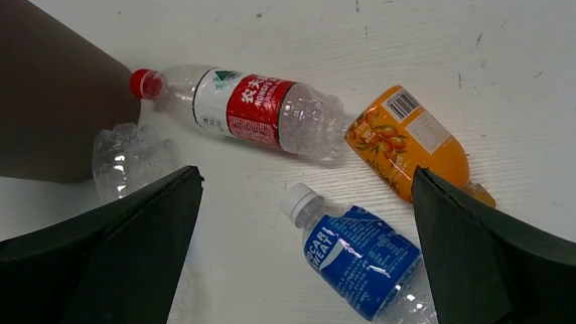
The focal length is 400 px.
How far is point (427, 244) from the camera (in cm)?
12.9
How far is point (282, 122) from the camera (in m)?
0.328
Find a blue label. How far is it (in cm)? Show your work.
Position in the image: (354, 250)
Edges: (317, 224), (395, 286)
Size in the image = √((395 − 317)² + (286 − 224)²) = 100 px
Real size ≈ 6.9 cm
Distance from the camera = focal length × real size ÷ size in the image = 400 × 6.9 ÷ 100 = 27.6 cm
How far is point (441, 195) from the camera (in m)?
0.114
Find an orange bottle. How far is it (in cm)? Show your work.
Position in the image: (395, 136)
Edges: (395, 192), (452, 135)
Size in the image = √((452 − 395)² + (192 − 135)²) = 81 px
Real size ≈ 5.9 cm
Distance from the camera = focal length × real size ÷ size in the image = 400 × 5.9 ÷ 81 = 29.1 cm
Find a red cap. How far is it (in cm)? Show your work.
Position in the image: (146, 82)
Edges: (130, 84), (162, 84)
Size in the image = 162 − 130 = 32 px
Real size ≈ 3.4 cm
Distance from the camera = focal length × real size ÷ size in the image = 400 × 3.4 ÷ 32 = 42.5 cm
